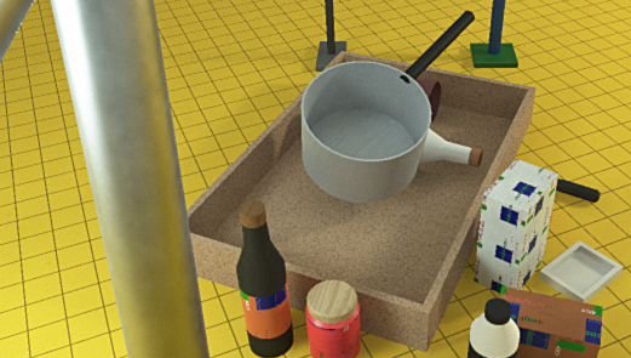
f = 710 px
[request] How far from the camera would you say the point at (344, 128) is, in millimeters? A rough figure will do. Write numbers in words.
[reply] one thousand one hundred ninety-four millimetres
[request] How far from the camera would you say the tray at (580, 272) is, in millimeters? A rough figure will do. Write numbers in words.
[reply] one thousand eleven millimetres
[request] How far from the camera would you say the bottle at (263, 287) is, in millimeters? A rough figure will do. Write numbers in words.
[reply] eight hundred fifty-one millimetres
